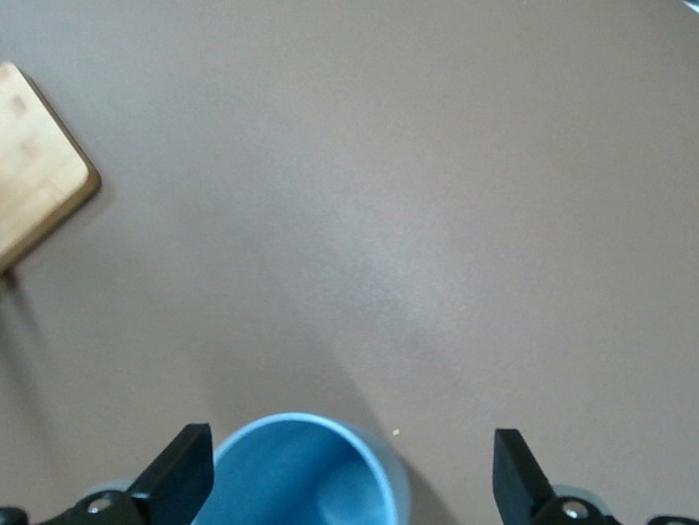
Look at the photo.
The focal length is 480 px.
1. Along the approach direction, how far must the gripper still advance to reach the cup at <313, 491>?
9.0 cm
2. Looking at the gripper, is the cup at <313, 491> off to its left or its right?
left
